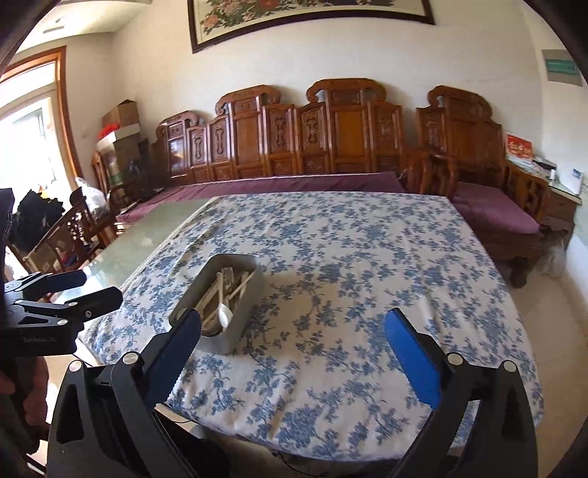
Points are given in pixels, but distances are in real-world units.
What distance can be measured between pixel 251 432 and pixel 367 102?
1578 mm

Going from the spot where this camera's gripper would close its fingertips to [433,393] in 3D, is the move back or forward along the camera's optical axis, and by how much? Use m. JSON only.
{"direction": "back", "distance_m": 0.070}

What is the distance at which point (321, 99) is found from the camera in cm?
124.3

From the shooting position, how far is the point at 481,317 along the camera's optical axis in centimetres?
30.0

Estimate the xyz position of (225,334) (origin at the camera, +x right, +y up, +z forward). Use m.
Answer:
(-0.102, -0.131, 0.315)

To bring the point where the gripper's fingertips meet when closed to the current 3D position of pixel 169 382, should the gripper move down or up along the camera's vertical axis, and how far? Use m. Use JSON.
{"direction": "down", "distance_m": 0.021}

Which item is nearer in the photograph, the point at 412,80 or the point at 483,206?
the point at 483,206

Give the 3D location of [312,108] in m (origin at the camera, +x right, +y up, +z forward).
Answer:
(0.132, 0.911, 1.275)

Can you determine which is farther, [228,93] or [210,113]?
[210,113]

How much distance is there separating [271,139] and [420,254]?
1296 mm

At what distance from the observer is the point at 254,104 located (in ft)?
4.401

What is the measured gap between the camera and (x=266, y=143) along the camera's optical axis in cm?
143.7

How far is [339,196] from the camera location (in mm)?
795

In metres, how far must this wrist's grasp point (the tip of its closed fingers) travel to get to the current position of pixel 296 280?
0.339

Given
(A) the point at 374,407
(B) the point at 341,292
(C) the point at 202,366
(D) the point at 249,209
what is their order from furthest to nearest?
(D) the point at 249,209, (B) the point at 341,292, (C) the point at 202,366, (A) the point at 374,407

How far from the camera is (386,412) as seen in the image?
22.3 cm

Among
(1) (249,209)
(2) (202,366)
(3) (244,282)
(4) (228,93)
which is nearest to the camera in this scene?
(2) (202,366)

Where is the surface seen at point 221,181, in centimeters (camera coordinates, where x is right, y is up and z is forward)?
(-53.2, 49.5, 158.3)

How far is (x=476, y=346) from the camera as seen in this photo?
259 mm

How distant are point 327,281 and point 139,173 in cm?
192.0

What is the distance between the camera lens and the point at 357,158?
1.318 metres

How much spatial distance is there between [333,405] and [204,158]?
1813mm

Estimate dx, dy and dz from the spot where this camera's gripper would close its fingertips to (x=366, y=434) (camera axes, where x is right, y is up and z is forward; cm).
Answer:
(9.3, -19.9, 7.4)

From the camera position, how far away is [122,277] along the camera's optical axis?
54.6cm

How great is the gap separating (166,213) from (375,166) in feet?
4.019

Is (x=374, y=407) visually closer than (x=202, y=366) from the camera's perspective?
Yes

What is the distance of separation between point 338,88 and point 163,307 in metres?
1.472
